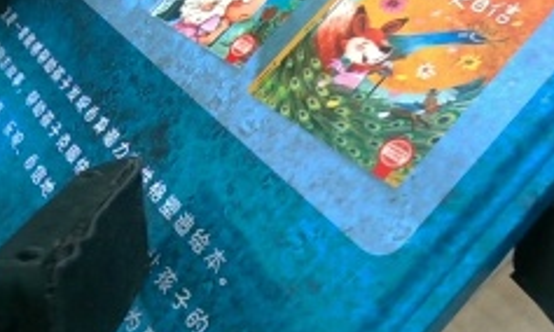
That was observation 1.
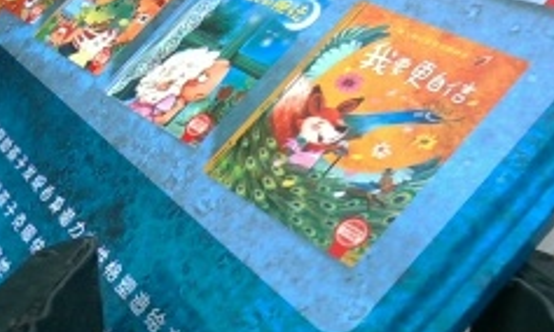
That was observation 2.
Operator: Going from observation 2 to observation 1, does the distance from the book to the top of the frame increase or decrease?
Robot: Decrease
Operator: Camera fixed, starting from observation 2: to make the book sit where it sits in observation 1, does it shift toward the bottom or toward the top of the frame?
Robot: Toward the top
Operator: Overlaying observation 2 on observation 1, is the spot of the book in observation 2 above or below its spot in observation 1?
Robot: Below
